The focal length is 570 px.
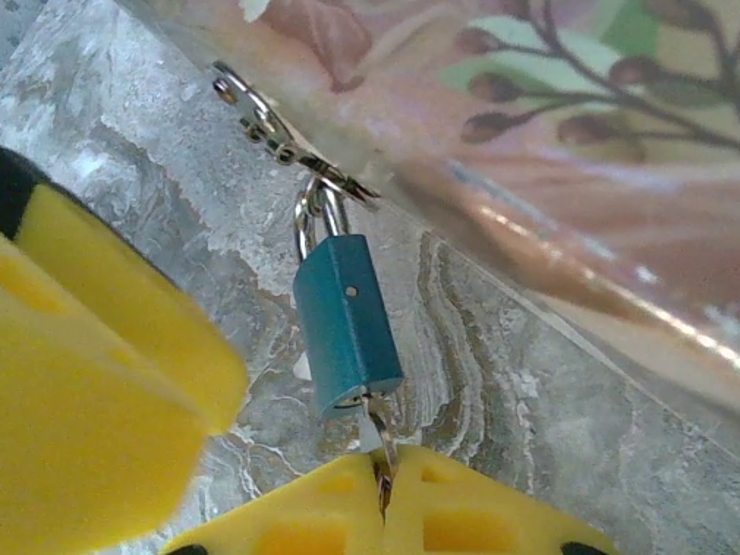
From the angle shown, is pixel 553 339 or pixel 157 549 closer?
pixel 553 339

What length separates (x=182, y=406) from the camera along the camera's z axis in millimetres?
69

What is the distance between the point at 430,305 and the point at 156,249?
0.14 meters

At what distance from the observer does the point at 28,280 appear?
67mm

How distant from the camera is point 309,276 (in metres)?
0.10

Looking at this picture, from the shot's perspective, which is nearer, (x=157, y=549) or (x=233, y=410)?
(x=233, y=410)

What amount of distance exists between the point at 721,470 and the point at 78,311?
4.09 inches

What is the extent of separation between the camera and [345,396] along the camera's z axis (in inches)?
3.66

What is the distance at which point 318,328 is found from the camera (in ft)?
0.33

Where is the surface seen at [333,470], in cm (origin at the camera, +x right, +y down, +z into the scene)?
(-0.5, 2.8, 8.4)

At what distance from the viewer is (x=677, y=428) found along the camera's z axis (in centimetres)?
10.4

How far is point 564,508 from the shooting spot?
0.11 m

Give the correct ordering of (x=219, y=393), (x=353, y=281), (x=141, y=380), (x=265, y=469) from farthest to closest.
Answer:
1. (x=265, y=469)
2. (x=219, y=393)
3. (x=353, y=281)
4. (x=141, y=380)

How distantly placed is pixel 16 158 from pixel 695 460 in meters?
0.15

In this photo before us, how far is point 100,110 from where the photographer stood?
33.4 cm

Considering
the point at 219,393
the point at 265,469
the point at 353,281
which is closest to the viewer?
the point at 353,281

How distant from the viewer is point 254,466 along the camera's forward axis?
0.16 m

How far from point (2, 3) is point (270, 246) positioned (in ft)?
1.82

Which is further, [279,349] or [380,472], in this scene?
[279,349]

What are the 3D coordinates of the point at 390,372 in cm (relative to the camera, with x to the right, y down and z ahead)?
(0.3, 1.5, 9.2)

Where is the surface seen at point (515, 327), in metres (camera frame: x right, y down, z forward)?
(0.033, 0.011, 0.130)
